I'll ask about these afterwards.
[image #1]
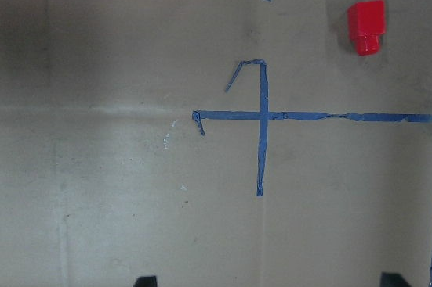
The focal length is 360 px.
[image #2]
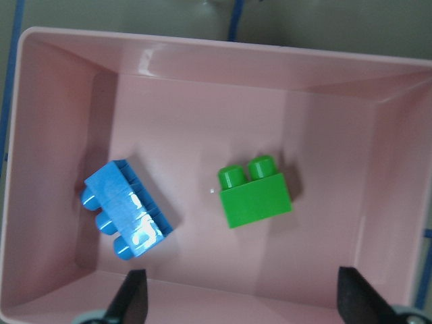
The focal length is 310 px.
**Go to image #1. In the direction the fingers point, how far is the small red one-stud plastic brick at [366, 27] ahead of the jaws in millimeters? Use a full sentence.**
Only counting the approach direction, the small red one-stud plastic brick at [366, 27] is forward of the fingertip plane by 262 millimetres.

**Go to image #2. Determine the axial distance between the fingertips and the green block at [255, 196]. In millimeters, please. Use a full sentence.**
Counting only the direction the gripper points, the green block at [255, 196] is ahead of the jaw tips by 144 millimetres.

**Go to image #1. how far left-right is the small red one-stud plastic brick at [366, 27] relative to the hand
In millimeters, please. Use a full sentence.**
The lateral move that lines the hand up with the small red one-stud plastic brick at [366, 27] is 128 millimetres to the right.

